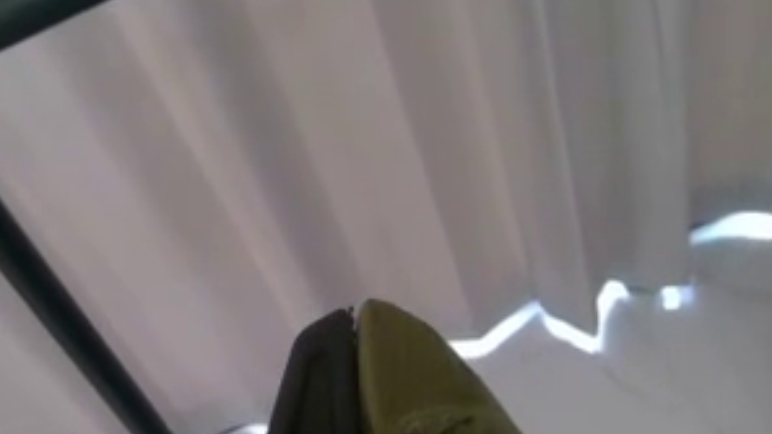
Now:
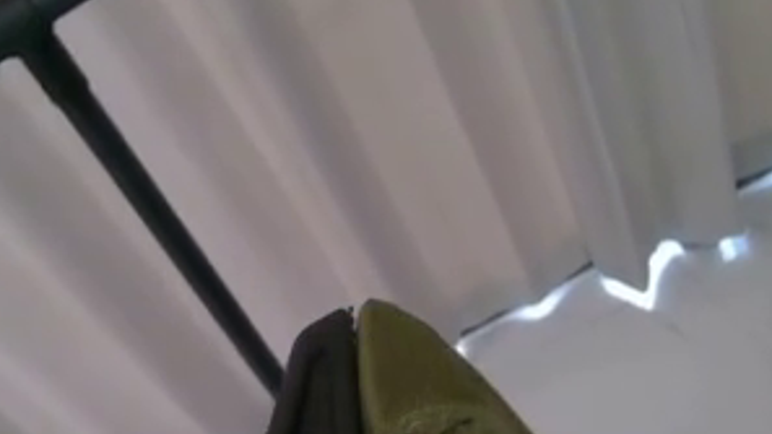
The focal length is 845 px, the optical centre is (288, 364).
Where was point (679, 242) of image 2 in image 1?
[625, 285]
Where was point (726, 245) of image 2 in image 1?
[669, 294]
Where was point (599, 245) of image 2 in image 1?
[546, 282]
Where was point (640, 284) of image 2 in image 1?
[588, 326]
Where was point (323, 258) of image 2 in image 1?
[257, 274]
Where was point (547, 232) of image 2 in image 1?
[493, 264]
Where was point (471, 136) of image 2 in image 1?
[426, 161]
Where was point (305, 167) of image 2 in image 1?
[245, 179]
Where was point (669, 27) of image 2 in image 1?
[643, 68]
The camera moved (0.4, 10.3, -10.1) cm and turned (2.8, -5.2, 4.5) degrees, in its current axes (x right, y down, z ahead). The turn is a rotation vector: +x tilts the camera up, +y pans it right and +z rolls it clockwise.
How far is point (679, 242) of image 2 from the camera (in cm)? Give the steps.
In image 1: (625, 285)
Lens distortion: small
Without the rotation = (625, 285) rotated by (-2.8, 5.2, -4.5) degrees = (710, 294)
Disparity in y = 294 - 242 = 52 px
Pixels from centre = 294 - 364 = -70 px
Depth = (focal length * move down - pixels from centre * move ahead) / disparity = (845 * 10.3 - (-70) * (-10.1)) / 52 = (8703.5 - 707) / 52 = 7996.5 / 52 = 153.8 cm
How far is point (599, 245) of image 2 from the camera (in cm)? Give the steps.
In image 1: (546, 282)
Lens distortion: small
Without the rotation = (546, 282) rotated by (-2.8, 5.2, -4.5) degrees = (625, 298)
Disparity in y = 298 - 245 = 53 px
Pixels from centre = 298 - 364 = -66 px
Depth = (focal length * move down - pixels from centre * move ahead) / disparity = (845 * 10.3 - (-66) * (-10.1)) / 53 = (8703.5 - 666.6) / 53 = 8036.9 / 53 = 151.6 cm
